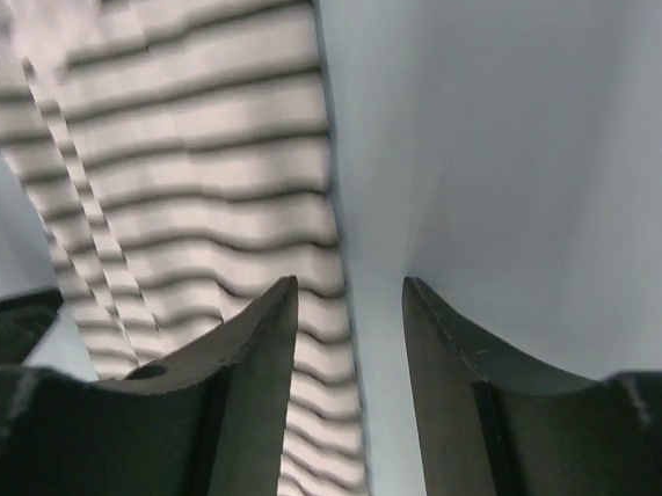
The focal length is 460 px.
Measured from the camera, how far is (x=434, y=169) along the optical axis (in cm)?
13.6

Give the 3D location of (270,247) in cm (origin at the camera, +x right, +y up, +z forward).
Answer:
(-2.1, 0.1, 15.9)

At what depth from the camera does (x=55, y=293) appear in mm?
268

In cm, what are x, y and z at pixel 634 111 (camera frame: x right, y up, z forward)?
(7.3, 3.3, 10.4)

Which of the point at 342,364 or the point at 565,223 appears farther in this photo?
the point at 342,364

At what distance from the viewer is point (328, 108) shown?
0.471ft

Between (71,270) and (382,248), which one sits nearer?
(382,248)

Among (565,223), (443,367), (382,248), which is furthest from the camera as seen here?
(382,248)

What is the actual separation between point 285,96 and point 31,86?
0.421 ft

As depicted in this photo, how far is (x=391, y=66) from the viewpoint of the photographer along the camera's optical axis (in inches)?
5.18

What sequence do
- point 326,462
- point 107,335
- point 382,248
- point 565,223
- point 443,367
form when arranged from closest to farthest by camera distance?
point 443,367 < point 565,223 < point 382,248 < point 326,462 < point 107,335

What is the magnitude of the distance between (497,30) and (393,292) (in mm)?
87

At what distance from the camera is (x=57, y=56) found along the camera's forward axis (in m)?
0.18

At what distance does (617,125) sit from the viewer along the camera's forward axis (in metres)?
0.11

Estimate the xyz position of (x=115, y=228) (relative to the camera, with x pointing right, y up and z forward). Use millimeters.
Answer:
(-99, 9, 210)

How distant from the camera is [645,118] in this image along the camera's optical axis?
103 millimetres

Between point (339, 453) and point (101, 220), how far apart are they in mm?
153

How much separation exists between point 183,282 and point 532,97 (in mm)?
157

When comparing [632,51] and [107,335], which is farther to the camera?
[107,335]

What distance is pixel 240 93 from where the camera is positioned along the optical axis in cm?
14.1

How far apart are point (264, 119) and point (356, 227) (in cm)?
4.7

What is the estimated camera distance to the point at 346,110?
145 mm

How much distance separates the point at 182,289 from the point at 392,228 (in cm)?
10.6
